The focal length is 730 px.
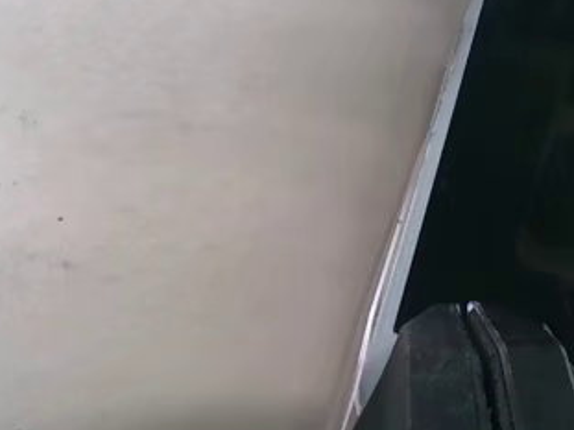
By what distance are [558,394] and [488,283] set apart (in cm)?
3.5

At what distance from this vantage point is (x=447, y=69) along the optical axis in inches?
5.68

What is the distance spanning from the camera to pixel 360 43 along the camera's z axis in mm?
153

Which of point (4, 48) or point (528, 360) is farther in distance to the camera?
point (4, 48)

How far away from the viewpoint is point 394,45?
15.1 cm

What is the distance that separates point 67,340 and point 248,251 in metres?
0.031

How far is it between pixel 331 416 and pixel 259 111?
0.066m

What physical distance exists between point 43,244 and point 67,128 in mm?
29

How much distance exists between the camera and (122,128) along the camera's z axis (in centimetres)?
14.6

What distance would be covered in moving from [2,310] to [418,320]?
6.8 centimetres

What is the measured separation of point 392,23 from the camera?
0.510 ft

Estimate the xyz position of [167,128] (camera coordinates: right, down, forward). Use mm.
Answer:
(-22, -16, 144)

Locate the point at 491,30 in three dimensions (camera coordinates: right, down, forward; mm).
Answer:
(38, -34, 136)

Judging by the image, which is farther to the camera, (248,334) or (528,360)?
(248,334)

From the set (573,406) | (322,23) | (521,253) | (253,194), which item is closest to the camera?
(573,406)

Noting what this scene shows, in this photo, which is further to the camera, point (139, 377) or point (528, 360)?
point (139, 377)

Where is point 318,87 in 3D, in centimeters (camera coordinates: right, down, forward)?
(0.6, -2.4, 14.5)

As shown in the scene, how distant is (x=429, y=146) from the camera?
12.3 cm

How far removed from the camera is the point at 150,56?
0.525ft

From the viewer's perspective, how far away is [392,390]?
75mm

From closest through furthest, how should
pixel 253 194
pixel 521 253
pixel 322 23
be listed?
pixel 521 253 < pixel 253 194 < pixel 322 23

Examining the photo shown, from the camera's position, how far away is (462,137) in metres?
0.123

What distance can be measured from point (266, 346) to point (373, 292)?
0.060 ft
